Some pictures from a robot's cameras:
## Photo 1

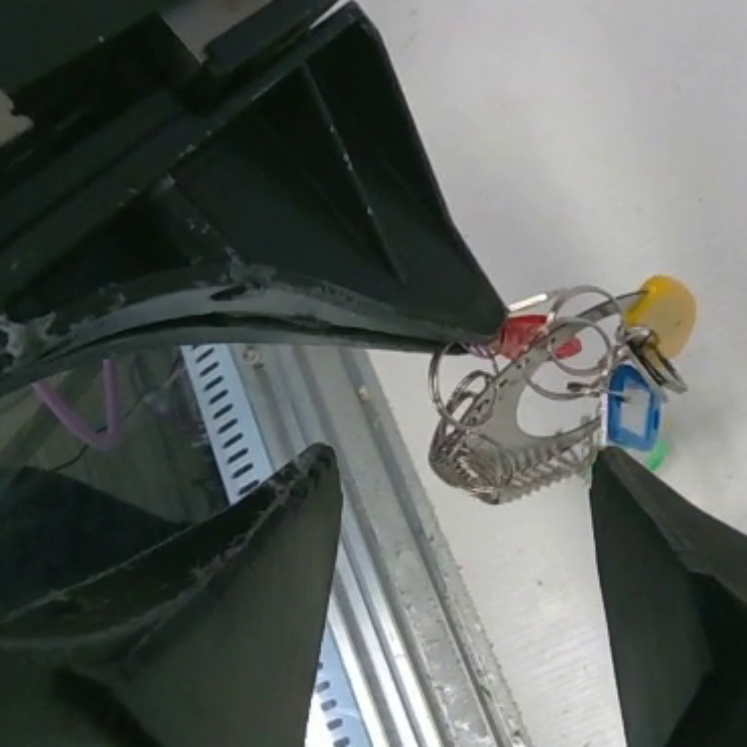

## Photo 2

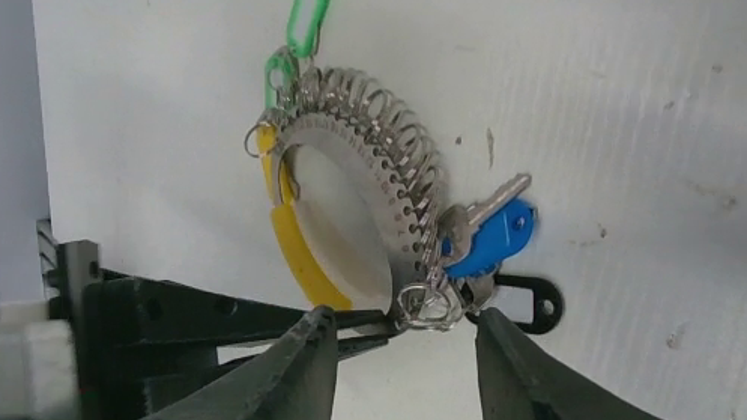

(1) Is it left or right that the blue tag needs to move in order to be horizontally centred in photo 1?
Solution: left
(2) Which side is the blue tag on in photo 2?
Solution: right
